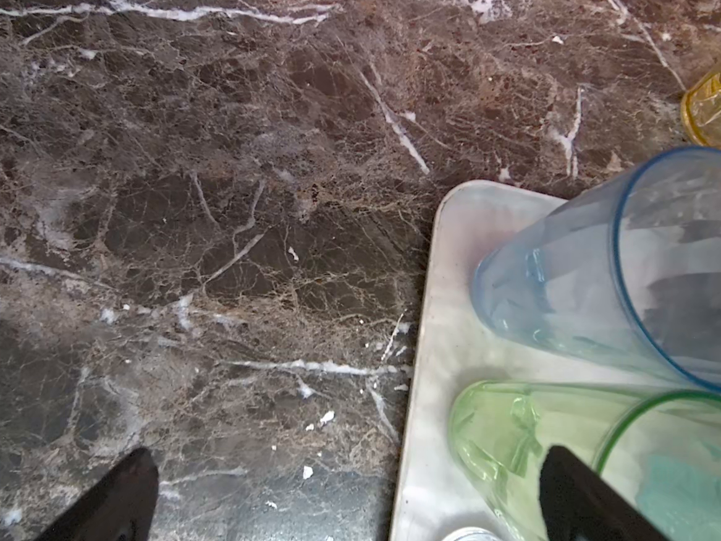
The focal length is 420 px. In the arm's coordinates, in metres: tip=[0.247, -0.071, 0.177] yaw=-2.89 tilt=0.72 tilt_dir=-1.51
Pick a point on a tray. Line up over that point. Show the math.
Tray: at (469, 358)
Where the gripper would land: (301, 389)
Error right in the image ≈ 0.107 m
Error up in the image ≈ 0.016 m
Image right, in the arm's axes = (cos(yaw), sin(yaw)) = (cos(-2.89), sin(-2.89)) = (-0.969, -0.249)
Image up, in the arm's axes = (-sin(yaw), cos(yaw)) = (0.249, -0.969)
Move = error right * image right + error up * image up = 0.107 * (-0.969, -0.249) + 0.016 * (0.249, -0.969) = (-0.100, -0.042) m
New position = tip + move = (0.247, -0.071) + (-0.100, -0.042) = (0.147, -0.113) m
Length of the move = sqrt((-0.100)^2 + (-0.042)^2) = 0.108 m
Lined up to begin with (within 0.02 m)? 0.108 >= 0.02, so no
